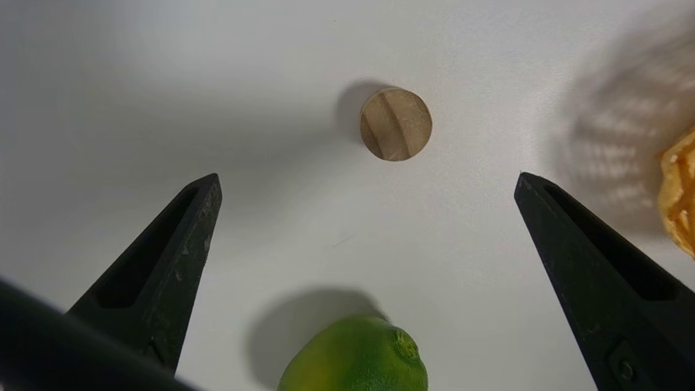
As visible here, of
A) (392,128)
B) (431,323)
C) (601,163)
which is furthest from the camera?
(431,323)

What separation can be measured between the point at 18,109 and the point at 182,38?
96mm

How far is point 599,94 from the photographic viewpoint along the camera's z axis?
0.196 m

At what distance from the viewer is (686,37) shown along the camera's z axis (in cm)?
18.9

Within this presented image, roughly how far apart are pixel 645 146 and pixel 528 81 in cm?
7.0

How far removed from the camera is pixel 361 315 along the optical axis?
0.232 meters

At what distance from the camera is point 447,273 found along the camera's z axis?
0.224 meters

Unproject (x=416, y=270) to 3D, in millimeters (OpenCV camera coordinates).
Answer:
(38, 41, 224)

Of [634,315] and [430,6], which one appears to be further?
[430,6]

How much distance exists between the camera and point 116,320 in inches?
2.67

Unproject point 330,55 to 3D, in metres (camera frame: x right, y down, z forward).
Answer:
(-0.008, -0.067, 0.193)

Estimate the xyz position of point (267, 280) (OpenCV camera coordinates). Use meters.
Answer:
(-0.045, 0.048, 0.227)

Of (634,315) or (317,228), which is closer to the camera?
(634,315)

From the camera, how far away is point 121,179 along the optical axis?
211 millimetres

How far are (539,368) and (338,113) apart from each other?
19.0cm

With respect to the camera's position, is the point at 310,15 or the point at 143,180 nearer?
the point at 310,15

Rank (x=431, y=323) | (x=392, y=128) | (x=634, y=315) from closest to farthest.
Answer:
(x=634, y=315) < (x=392, y=128) < (x=431, y=323)

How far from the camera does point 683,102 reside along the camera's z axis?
19.7 centimetres

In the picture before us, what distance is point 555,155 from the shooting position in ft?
0.672

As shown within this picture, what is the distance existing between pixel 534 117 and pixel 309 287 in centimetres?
14.7

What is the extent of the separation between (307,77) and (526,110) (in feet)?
0.355

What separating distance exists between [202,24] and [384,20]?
8.6 centimetres

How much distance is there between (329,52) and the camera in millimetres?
192
